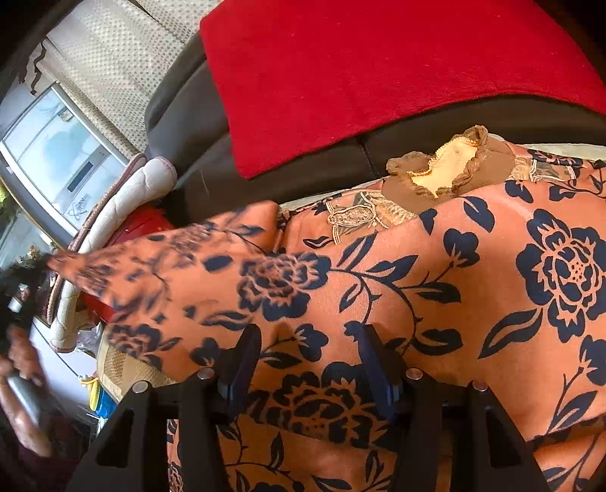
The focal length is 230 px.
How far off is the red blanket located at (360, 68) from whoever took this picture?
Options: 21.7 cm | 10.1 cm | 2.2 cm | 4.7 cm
21.7 cm
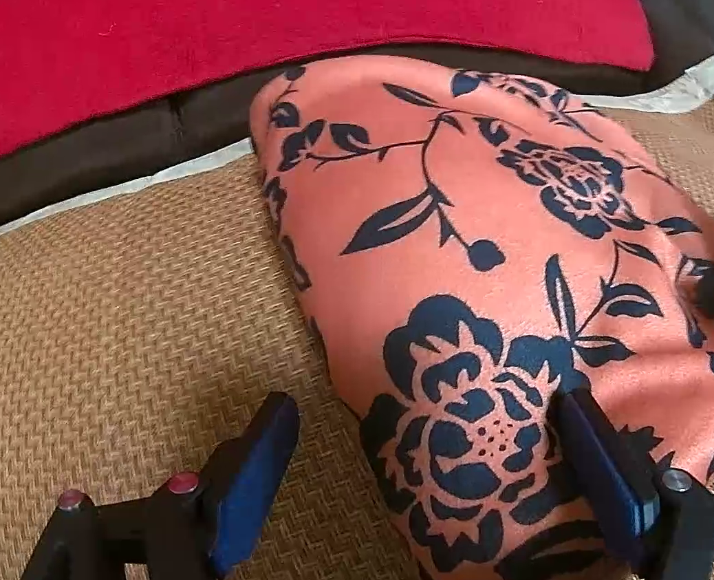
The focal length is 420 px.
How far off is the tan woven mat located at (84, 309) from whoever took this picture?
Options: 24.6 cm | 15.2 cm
24.6 cm
